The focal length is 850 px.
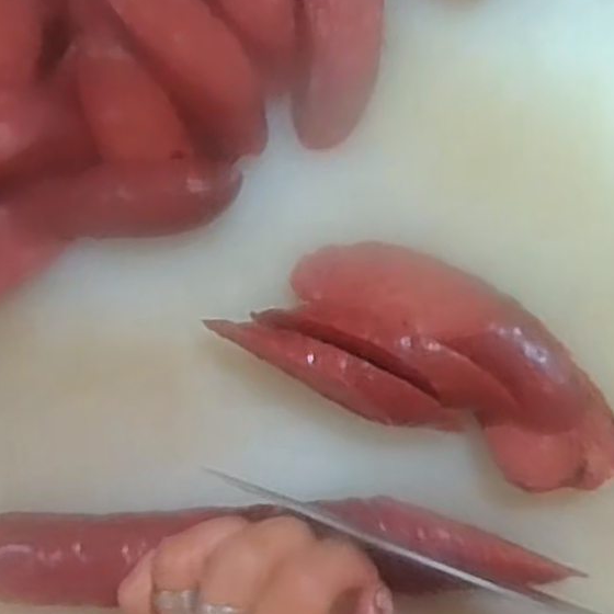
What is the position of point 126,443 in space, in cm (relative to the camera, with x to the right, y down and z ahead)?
(-7.3, 5.5, 34.5)

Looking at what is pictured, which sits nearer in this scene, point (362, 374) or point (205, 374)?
point (362, 374)

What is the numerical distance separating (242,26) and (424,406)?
0.165 m

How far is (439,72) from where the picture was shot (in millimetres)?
354

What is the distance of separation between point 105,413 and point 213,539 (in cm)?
9.4

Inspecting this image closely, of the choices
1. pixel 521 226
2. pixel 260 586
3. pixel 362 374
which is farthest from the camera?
pixel 521 226

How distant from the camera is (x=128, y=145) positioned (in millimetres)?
347

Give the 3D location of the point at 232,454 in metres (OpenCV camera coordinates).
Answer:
(-0.030, 0.059, 0.340)

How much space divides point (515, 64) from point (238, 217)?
130 millimetres

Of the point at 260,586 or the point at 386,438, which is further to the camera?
the point at 386,438

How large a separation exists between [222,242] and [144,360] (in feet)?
0.192

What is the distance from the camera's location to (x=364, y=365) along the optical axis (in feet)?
1.009

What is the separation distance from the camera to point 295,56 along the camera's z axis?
356 millimetres

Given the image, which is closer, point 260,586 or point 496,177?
point 260,586

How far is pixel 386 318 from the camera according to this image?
32.0 centimetres

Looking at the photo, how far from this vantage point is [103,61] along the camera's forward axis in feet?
1.091

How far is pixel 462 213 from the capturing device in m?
0.342

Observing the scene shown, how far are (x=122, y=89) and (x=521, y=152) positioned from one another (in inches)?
6.26

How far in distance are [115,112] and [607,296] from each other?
20.6cm

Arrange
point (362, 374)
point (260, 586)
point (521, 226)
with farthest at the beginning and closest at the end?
point (521, 226)
point (362, 374)
point (260, 586)

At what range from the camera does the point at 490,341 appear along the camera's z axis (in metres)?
0.307

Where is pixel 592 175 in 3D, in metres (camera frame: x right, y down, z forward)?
(0.116, -0.053, 0.346)

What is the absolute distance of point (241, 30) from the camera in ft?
1.135
